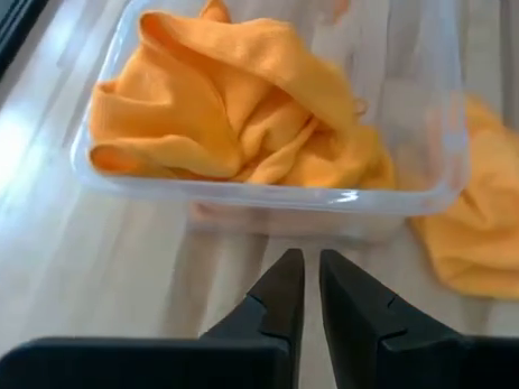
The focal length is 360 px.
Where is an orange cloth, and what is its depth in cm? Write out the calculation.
Position in the image: (225, 107)
Opposite edges: (98, 83), (352, 98)
Size in pixels = √((352 - 98)² + (98 - 83)²) = 254 px
Actual size ≈ 18.3 cm
Distance = focal length × actual size / size in pixels = 360 × 18.3 / 254 = 25.9 cm
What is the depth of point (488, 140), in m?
0.343
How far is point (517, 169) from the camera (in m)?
0.315
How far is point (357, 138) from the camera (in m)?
0.265
